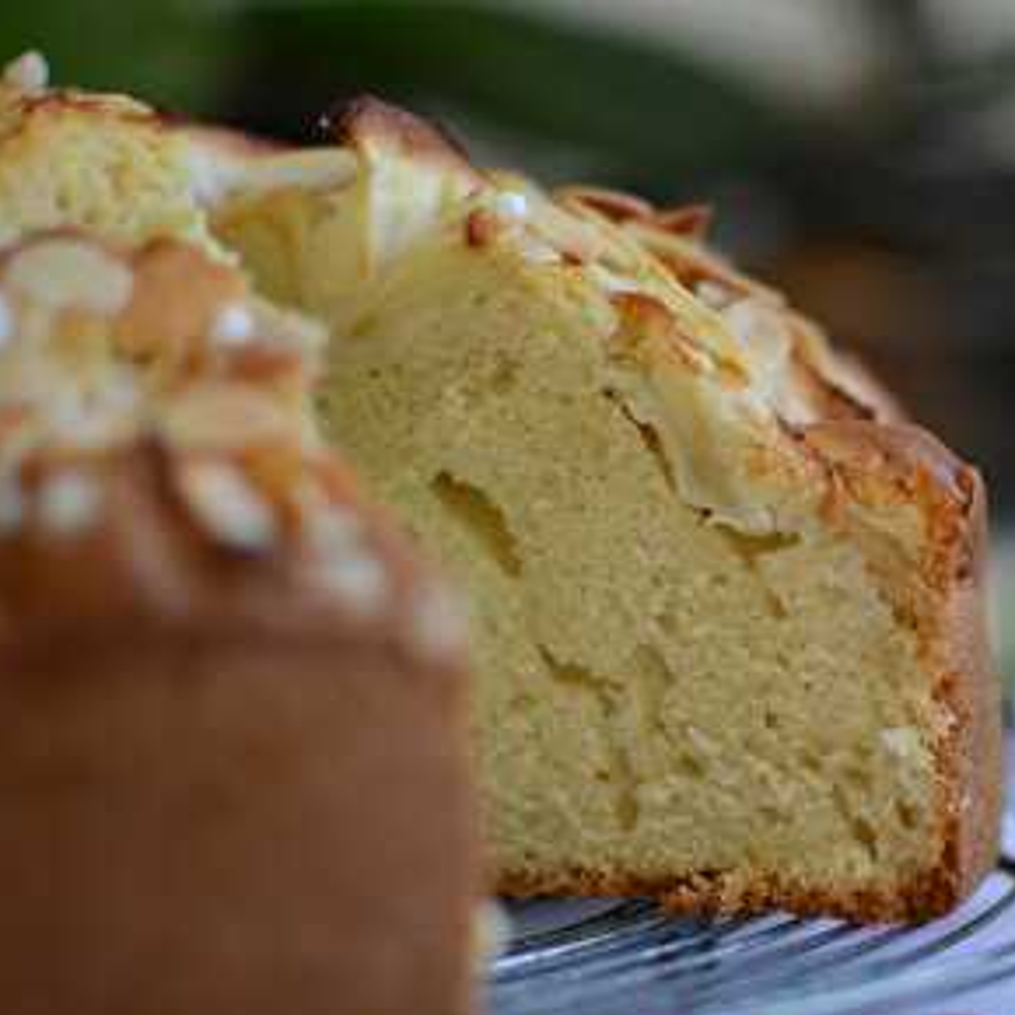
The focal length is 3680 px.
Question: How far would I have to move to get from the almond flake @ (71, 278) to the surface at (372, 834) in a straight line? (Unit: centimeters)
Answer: 8

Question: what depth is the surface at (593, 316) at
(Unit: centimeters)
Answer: 54

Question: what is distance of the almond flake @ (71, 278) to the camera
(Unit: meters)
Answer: 0.47

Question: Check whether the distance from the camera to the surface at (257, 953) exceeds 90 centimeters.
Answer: No.

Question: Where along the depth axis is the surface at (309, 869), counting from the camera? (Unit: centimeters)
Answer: 45

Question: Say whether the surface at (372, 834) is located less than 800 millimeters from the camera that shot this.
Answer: Yes.

